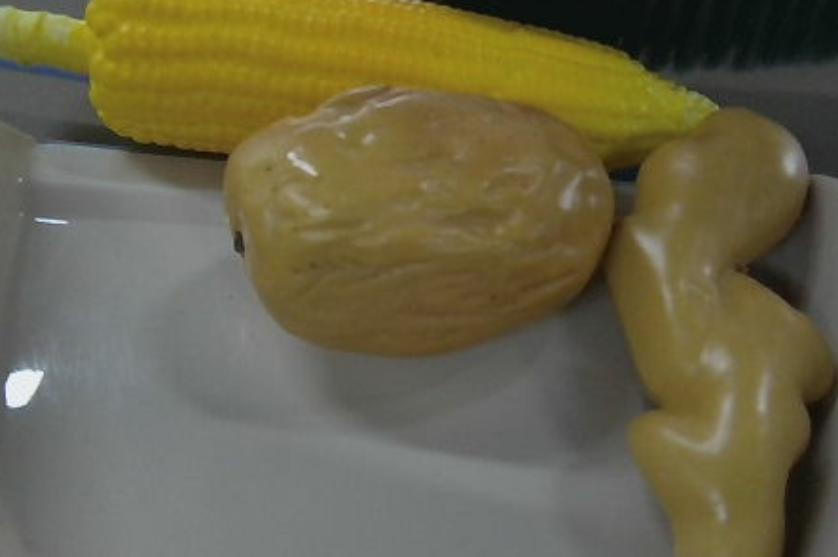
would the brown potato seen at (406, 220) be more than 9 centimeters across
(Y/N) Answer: N
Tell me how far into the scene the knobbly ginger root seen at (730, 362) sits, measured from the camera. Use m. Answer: Approximately 0.194 meters
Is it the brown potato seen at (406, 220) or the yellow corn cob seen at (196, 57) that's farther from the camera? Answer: The yellow corn cob
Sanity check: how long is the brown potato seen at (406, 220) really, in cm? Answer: Approximately 8.8 centimeters
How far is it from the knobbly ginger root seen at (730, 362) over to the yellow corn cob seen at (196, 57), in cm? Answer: Approximately 14.9 centimeters
